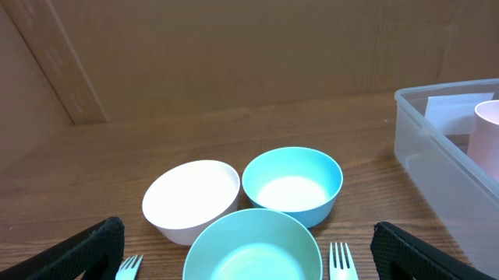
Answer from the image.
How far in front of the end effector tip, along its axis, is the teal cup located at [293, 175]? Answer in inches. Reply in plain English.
Measured along the approach axis, the fingertips are short of the teal cup located at [293, 175] by 9.4 in.

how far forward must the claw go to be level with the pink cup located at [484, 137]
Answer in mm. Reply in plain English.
The axial distance from the jaws to the pink cup located at [484, 137] is 187 mm.

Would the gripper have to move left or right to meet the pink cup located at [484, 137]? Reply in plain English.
Measured against the claw, the pink cup located at [484, 137] lies right.

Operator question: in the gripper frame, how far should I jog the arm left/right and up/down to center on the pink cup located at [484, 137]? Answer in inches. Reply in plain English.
To center the pink cup located at [484, 137] on the tool axis, the gripper moves 10.5 in to the right and 1.9 in down.

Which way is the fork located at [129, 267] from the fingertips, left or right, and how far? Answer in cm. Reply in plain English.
Compared with the fingertips, the fork located at [129, 267] sits off to the side by 13.0 cm to the left.

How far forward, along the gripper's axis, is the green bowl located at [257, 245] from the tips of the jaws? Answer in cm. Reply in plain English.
Projected onto the approach axis, the distance from the fingertips to the green bowl located at [257, 245] comes to 12.5 cm.

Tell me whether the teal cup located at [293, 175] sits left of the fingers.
no

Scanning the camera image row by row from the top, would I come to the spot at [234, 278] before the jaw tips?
No.

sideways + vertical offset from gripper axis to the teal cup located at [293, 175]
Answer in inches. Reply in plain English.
To center the teal cup located at [293, 175] on the tool axis, the gripper moves 2.5 in to the right and 5.3 in down.

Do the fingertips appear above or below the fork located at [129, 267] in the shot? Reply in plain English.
In the shot, the fingertips are above the fork located at [129, 267].

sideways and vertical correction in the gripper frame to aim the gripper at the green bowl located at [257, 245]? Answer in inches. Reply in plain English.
In the gripper's frame, pointing the fingers straight at the green bowl located at [257, 245] calls for a shift of 0.3 in to the right and 5.9 in down.

